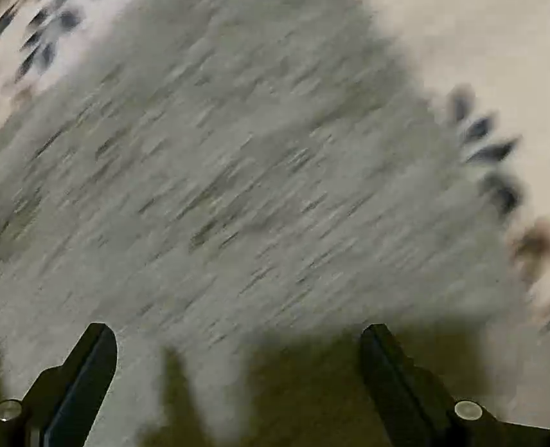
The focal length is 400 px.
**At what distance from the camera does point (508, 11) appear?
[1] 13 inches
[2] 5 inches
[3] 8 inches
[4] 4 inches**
2

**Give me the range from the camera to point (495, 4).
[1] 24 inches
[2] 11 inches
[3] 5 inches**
3

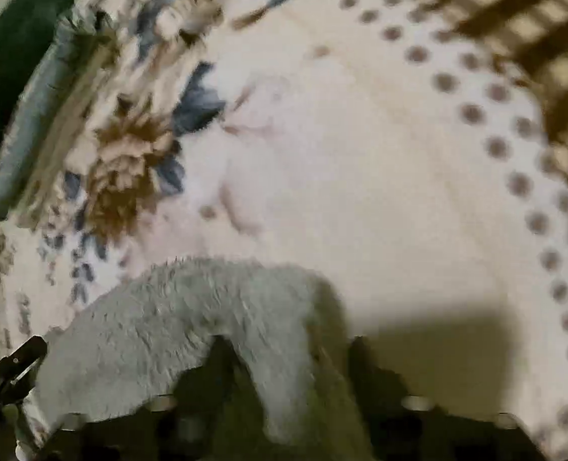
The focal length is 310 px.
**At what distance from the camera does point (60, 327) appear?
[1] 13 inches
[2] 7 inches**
1

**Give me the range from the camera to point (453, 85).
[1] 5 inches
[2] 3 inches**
1

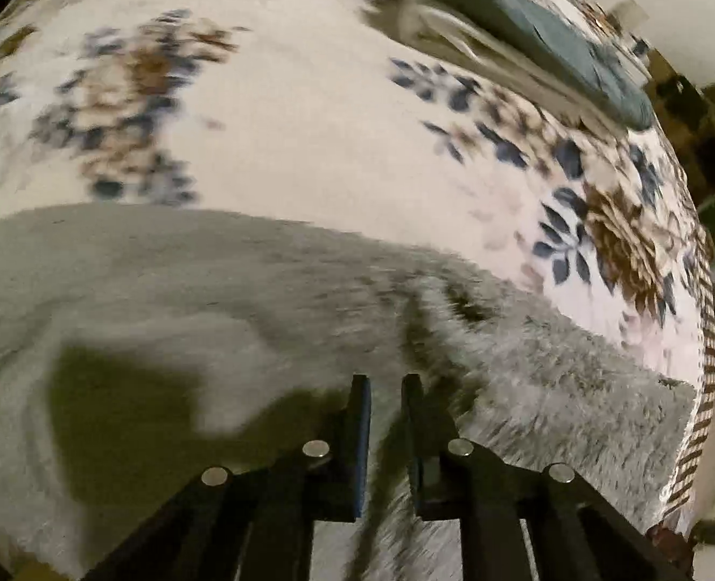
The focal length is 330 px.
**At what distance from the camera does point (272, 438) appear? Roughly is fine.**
6 inches

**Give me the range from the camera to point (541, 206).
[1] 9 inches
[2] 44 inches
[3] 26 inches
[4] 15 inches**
1

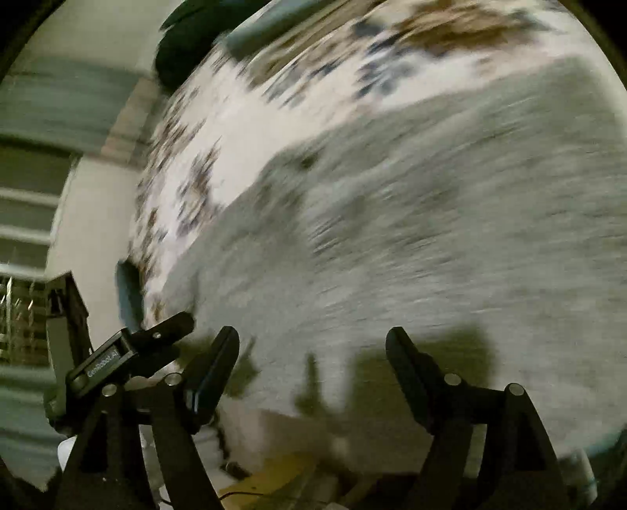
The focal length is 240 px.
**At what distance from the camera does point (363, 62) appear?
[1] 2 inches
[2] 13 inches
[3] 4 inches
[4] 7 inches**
4

